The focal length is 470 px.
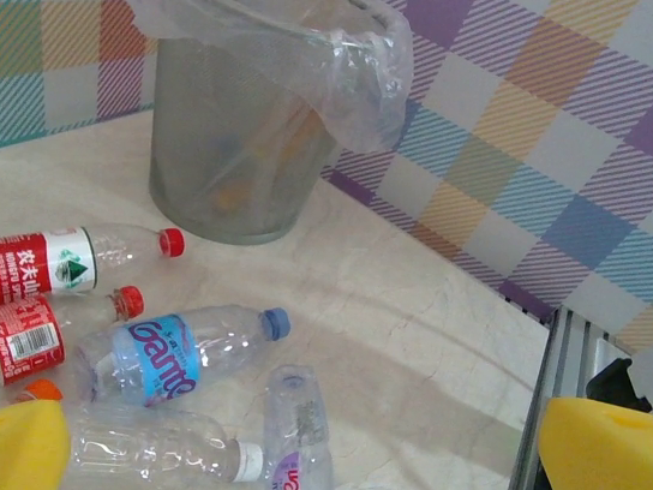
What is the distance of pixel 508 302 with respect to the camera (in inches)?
28.50

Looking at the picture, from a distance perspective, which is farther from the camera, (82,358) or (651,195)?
(651,195)

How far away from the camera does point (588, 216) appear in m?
0.70

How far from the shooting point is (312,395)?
426 millimetres

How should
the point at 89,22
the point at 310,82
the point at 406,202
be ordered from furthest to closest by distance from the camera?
the point at 406,202, the point at 89,22, the point at 310,82

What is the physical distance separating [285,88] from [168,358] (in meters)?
0.27

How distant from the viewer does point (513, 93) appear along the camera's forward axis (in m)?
0.68

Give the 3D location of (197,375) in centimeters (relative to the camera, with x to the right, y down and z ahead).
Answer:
(-10.8, 10.9, 38.8)

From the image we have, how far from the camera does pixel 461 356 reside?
0.59m

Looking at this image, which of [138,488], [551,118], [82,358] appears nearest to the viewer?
[138,488]

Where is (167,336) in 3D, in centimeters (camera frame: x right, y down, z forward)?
(-12.9, 7.5, 37.6)

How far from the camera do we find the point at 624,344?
2.434 ft

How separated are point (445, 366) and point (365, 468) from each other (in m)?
0.18

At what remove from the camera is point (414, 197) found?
815 millimetres

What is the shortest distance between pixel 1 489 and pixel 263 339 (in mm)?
392

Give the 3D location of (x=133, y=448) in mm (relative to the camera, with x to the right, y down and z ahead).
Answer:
(-131, 139, 312)

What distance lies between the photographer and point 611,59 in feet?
2.00

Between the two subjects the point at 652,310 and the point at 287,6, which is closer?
the point at 287,6

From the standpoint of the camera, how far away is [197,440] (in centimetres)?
34.2

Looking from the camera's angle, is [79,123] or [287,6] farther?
[79,123]

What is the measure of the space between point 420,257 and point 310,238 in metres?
0.18

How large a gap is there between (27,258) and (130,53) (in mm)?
434

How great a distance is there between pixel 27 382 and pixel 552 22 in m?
0.72
